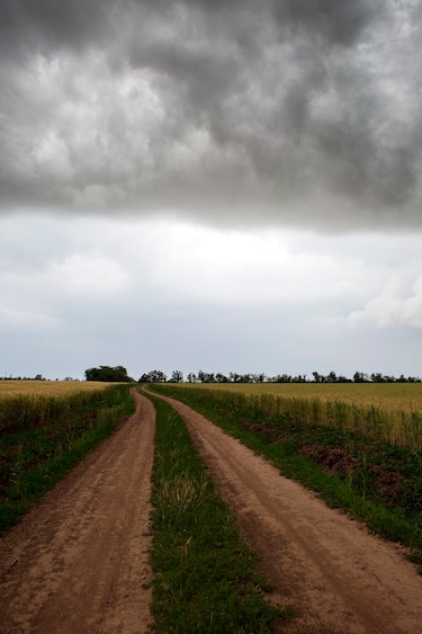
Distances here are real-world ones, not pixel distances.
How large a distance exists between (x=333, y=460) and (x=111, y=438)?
10460 millimetres

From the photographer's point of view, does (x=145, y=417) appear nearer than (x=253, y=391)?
Yes

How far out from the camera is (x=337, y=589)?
574 centimetres

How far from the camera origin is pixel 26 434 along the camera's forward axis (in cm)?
1938

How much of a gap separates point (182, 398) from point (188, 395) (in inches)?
121

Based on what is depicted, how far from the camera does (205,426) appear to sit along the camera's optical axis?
74.7ft

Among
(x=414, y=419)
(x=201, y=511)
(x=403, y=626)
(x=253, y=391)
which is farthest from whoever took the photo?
(x=253, y=391)

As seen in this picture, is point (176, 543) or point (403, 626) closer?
point (403, 626)

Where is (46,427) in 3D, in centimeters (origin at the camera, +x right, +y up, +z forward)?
(-890, -603, 2148)

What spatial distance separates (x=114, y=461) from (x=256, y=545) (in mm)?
8048

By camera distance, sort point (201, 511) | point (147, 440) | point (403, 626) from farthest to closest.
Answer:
1. point (147, 440)
2. point (201, 511)
3. point (403, 626)

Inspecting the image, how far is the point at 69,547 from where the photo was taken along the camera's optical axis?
7.26m

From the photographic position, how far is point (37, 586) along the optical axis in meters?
5.95

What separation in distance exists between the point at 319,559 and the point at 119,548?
138 inches

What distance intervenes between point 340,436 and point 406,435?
2.62 metres

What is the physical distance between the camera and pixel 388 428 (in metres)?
15.0

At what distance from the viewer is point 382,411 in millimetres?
16445

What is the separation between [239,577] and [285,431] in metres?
13.1

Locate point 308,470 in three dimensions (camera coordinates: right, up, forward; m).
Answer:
(3.15, -4.94, 12.61)

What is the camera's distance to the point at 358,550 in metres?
7.15

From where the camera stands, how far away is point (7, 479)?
11906mm

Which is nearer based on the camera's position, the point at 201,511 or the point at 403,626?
the point at 403,626

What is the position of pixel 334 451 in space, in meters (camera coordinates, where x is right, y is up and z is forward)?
(4.34, -4.72, 13.72)
